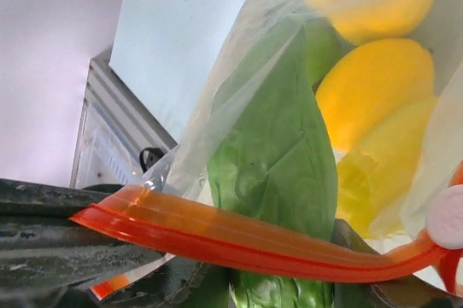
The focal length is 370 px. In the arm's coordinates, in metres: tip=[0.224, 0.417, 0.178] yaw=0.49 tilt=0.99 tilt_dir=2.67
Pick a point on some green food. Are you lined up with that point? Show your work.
Green food: pixel (270, 165)
Where the gripper would land, going straight down: (283, 226)
Offset right in the image ~ 0.021 m (as if seen from straight overhead; perspective puts the point's pixel left of the landing spot)
Offset up in the image ~ 0.026 m
Image right, in the arm's axes = (cos(yaw), sin(yaw)) = (cos(0.49), sin(0.49)) = (0.882, 0.471)
Image up, in the arm's axes = (-sin(yaw), cos(yaw)) = (-0.471, 0.882)
Move = offset right * image right + offset up * image up = 0.021 * (0.882, 0.471) + 0.026 * (-0.471, 0.882) = (0.006, 0.033) m
Goal = tip + move = (0.224, 0.417) + (0.006, 0.033) = (0.230, 0.450) m
Distance to move = sqrt(0.006**2 + 0.033**2) = 0.034 m
Lined up (within 0.02 m)? 0.034 >= 0.02, so no
